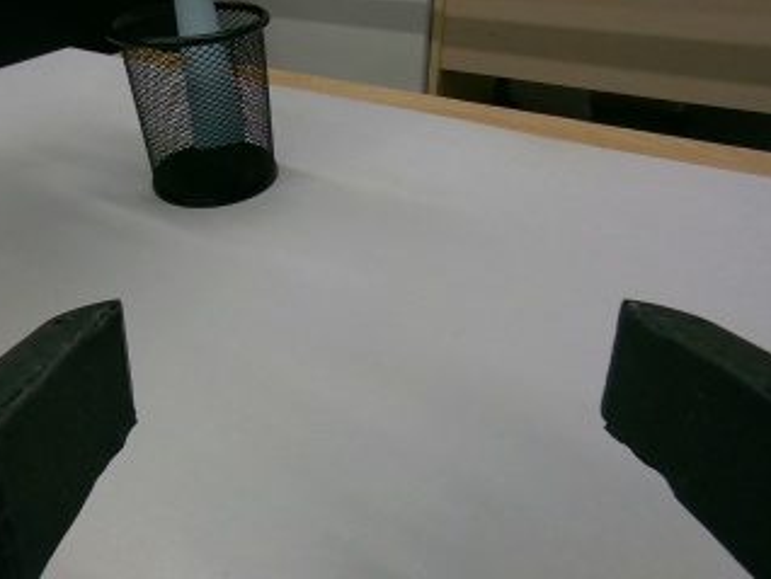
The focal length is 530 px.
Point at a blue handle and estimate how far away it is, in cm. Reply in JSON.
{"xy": [202, 44], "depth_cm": 26.8}
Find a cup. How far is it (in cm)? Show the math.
Location: (202, 117)
Edges: (136, 106), (267, 98)
Apparent size = sqrt((267 - 136)^2 + (106 - 98)^2) = 131 px
True size: about 7.5 cm
Depth = focal length * true size / apparent size = 530 * 7.5 / 131 = 30.3 cm
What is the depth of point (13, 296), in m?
0.263
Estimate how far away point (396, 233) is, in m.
0.294
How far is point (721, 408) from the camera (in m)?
0.070
